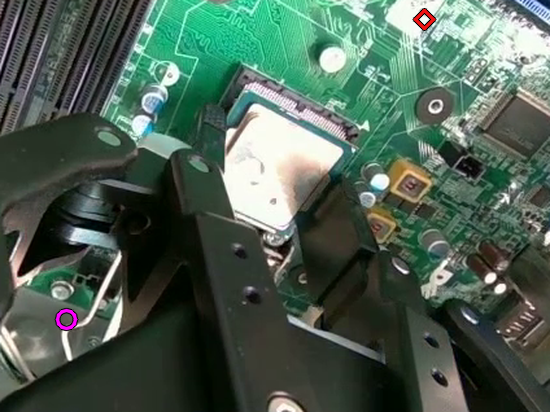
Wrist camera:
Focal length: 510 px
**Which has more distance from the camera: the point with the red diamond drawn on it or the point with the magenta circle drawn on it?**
The point with the magenta circle drawn on it.

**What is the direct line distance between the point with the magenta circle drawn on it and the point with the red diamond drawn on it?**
6.6 inches.

